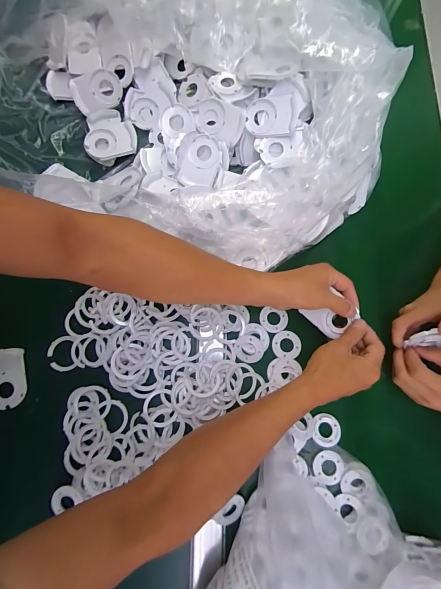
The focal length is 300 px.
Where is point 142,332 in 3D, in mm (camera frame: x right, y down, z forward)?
(-117, 57, 445)

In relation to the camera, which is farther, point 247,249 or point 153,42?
point 153,42

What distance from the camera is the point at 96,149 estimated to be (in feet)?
1.660

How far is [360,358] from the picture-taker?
37.2 cm

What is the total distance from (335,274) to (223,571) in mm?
405

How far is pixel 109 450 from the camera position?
40.5 centimetres

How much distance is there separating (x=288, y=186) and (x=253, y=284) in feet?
0.587

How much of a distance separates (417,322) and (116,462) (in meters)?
0.452

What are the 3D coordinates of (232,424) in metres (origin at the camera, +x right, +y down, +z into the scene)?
(0.014, 0.152, 0.347)

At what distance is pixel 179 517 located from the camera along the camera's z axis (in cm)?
29.1

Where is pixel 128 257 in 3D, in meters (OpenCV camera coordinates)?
(-0.102, -0.041, 0.328)

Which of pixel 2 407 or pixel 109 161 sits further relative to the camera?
pixel 109 161

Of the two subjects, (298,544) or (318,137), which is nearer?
(298,544)

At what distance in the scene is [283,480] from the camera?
0.392 metres

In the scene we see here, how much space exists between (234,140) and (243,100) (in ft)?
0.207

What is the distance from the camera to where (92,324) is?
0.455 metres

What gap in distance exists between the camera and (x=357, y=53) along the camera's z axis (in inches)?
15.54

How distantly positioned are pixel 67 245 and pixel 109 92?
0.403 m

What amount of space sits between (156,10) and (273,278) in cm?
50.7

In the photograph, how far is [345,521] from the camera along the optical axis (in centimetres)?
39.9

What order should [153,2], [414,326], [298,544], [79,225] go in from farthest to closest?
1. [153,2]
2. [414,326]
3. [298,544]
4. [79,225]

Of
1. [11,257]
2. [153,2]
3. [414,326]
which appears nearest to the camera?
[11,257]

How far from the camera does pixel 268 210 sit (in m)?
0.457
